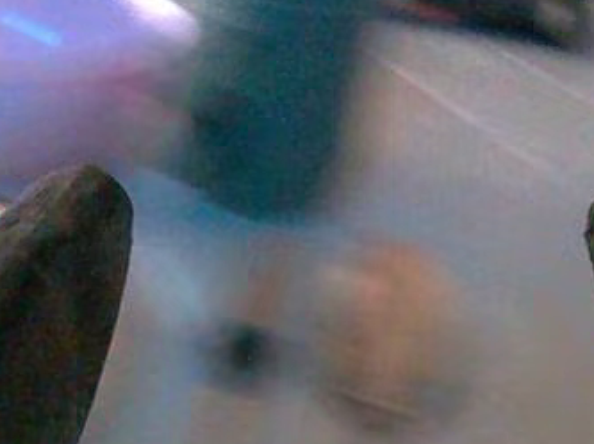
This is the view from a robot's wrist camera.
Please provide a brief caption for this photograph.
A heavily blurred close view shows indistinct coloured shapes on a pale surface, with a dark gripper finger at the left.
At what distance from the camera does the point at (x=352, y=368) appear, in meters?
0.229
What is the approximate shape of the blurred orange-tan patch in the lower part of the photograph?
Roughly round
Give the depth of the point at (x=384, y=343) relative to the camera. Give it in meters.
0.240
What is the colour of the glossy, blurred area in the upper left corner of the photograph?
It is purple, or lavender.
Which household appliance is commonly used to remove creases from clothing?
An iron
Give me the depth of the point at (x=266, y=309). Give it in meters.
0.243
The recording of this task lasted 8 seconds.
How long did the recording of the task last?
8 seconds
